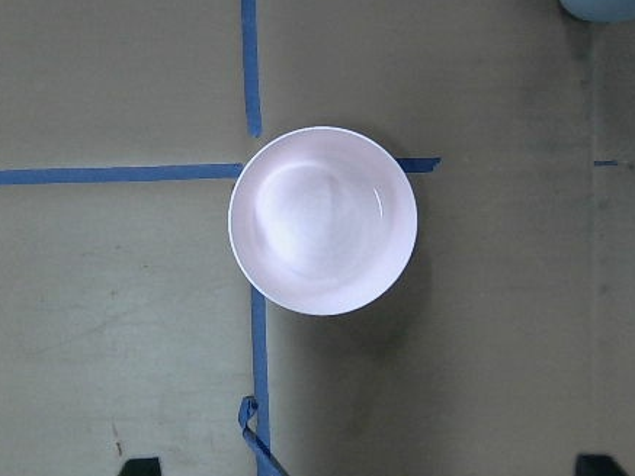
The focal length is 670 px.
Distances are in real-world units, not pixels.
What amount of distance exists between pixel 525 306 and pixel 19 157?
1.202ft

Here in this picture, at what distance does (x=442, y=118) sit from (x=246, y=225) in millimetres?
154

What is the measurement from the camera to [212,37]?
0.455 metres

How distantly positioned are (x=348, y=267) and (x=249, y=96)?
0.447 ft

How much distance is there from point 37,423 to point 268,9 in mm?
331

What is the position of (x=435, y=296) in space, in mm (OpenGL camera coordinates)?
(83, -41, -473)

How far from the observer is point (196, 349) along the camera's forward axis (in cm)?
47.5

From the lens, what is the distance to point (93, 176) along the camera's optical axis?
46.2 cm

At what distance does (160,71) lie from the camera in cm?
45.7

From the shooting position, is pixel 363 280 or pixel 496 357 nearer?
pixel 363 280

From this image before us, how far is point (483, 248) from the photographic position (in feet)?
1.544

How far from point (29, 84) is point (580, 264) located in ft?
1.316

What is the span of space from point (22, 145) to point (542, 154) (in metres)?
0.359

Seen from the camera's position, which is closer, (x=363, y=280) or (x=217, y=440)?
(x=363, y=280)

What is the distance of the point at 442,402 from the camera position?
1.576 ft

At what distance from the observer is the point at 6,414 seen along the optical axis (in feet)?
1.566

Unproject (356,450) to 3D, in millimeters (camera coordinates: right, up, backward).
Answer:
(28, -151, -483)

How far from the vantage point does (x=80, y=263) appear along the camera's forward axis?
0.468m

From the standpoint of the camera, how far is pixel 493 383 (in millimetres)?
479

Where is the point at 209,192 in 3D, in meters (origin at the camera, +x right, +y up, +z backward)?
(-0.074, 0.032, -0.465)

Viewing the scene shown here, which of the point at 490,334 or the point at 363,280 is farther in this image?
the point at 490,334
